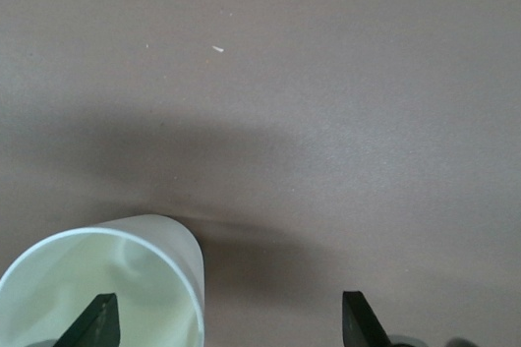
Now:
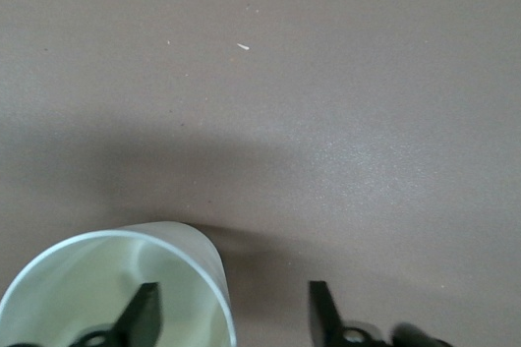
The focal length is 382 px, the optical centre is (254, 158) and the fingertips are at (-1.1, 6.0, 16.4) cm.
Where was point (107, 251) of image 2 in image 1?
[92, 244]
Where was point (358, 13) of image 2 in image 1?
[326, 14]
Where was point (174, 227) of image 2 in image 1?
[155, 221]
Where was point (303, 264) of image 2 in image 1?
[295, 250]
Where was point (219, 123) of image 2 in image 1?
[197, 122]
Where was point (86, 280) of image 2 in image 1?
[74, 271]
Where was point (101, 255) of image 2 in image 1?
[87, 248]
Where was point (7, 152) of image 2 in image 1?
out of view
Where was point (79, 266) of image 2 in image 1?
[65, 259]
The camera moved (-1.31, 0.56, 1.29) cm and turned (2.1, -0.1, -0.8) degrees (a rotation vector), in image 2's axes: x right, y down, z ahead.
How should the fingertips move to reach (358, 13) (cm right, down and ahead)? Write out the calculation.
Match in image 1: (326, 14)
Lens distortion: small
Corrected for the turn = (326, 14) rotated by (-2.1, 0.1, 0.8) degrees = (328, 31)
Disparity in x = 328 - 358 = -30 px
Pixels from centre = 328 - 254 = 74 px
Depth = (focal length · move right - pixels from centre · move ahead) / disparity = (382 · (-1.31) - 74 · 1.29) / (-30) = (-500.42 - 95.46) / (-30) = -595.88 / (-30) = 19.9 cm
Right of the camera = (x - centre x) · depth / focal length = (358 - 254) · 19.9 / 382 = 5.4 cm
Down from the camera = (y - centre y) · depth / focal length = (13 - 158) · 19.9 / 382 = -7.6 cm
Offset = (right, down, depth) - fingertips = (5.4, -7.6, 19.9) - (-1.1, 6.0, 16.4) = (6.5, -13.6, 3.5) cm
Between the fingers? no
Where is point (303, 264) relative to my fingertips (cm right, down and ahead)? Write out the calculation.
Match in image 1: (295, 250)
Lens distortion: small
Corrected for the turn = (295, 250) rotated by (-2.1, 0.1, 0.8) degrees = (295, 266)
Disparity in x = 295 - 303 = -8 px, too small to triangulate
Depth ≈ 19.8 cm
Right of the camera = (x - centre x) · depth / focal length = (303 - 254) · 19.8 / 382 = 2.5 cm
Down from the camera = (y - centre y) · depth / focal length = (264 - 158) · 19.8 / 382 = 5.5 cm
Offset = (right, down, depth) - fingertips = (2.5, 5.5, 19.8) - (-1.1, 6.0, 16.4) = (3.6, -0.5, 3.4) cm
Between the fingers? no
